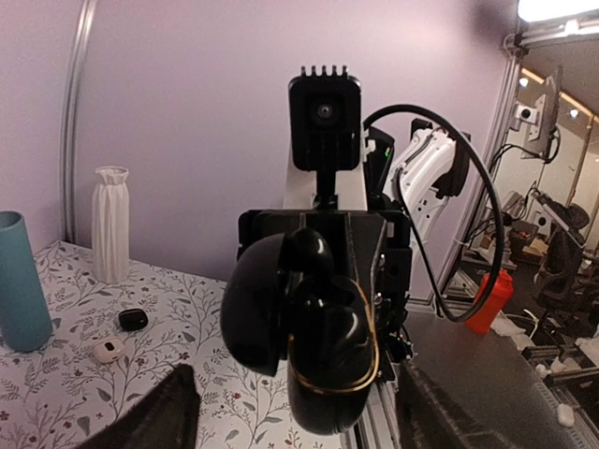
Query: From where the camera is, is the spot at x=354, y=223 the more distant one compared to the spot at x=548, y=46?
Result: no
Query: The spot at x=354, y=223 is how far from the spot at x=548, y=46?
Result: I'd say 26.9 inches.
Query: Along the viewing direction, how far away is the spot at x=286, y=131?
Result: Around 26.3 inches.
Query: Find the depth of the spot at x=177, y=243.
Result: The camera is 29.5 inches from the spot at x=177, y=243.
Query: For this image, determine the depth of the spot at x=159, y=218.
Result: It's about 28.6 inches away.
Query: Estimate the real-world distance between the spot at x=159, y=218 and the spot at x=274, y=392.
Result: That's roughly 19.2 inches.
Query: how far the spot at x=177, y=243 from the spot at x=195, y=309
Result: Best guess: 8.2 inches.
